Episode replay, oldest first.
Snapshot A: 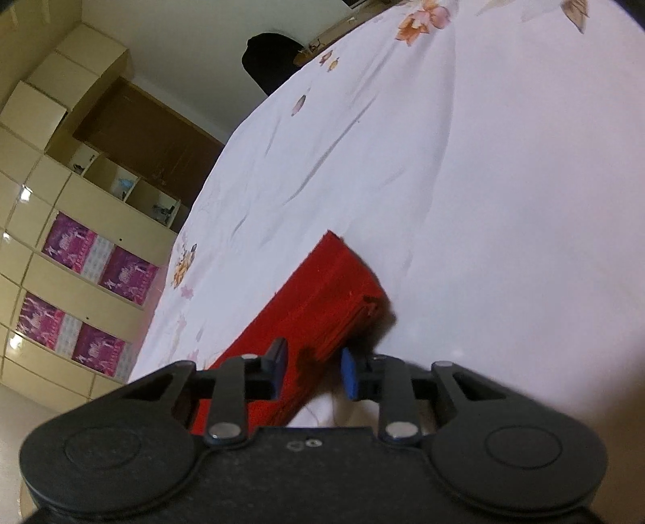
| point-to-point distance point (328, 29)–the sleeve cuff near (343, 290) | 6.3 ft |
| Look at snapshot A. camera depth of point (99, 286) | 7.0 ft |
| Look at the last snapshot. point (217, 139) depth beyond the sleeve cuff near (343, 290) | 9.7 ft |
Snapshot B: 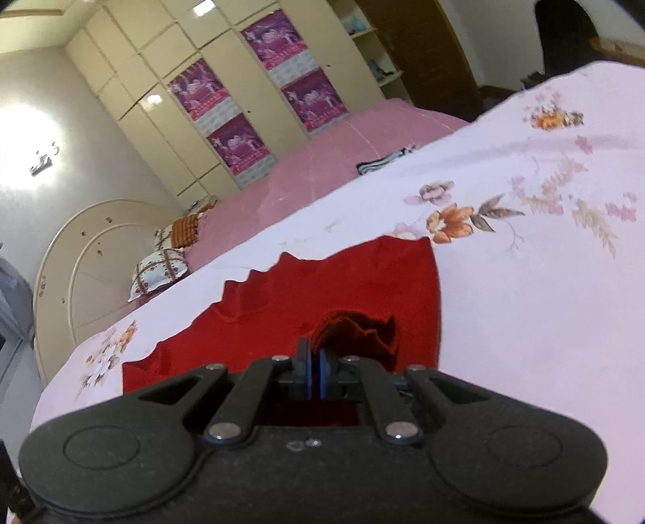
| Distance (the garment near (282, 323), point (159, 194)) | 8.5 ft |
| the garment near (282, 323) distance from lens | 1.0 ft |
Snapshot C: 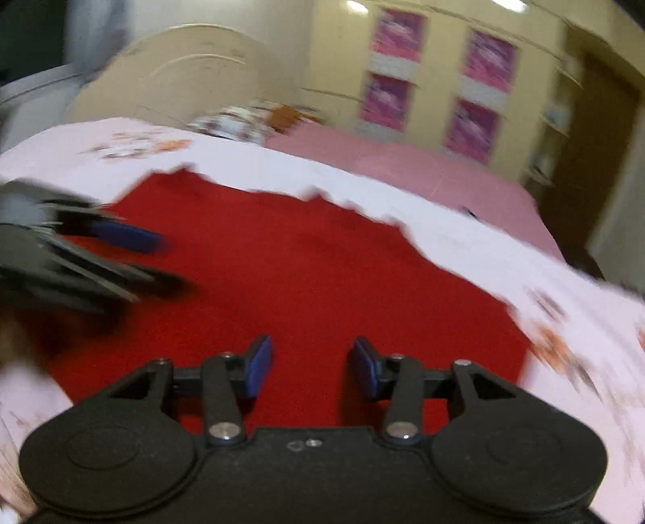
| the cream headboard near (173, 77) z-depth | 3.9 ft |
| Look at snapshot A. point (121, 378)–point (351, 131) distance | 9.7 ft |
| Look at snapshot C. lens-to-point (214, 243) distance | 0.8 ft |
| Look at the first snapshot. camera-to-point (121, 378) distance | 7.4 ft |
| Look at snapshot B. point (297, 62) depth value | 6.5 ft |
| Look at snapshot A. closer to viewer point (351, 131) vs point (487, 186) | Point (487, 186) |
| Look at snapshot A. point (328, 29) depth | 4.4 ft |
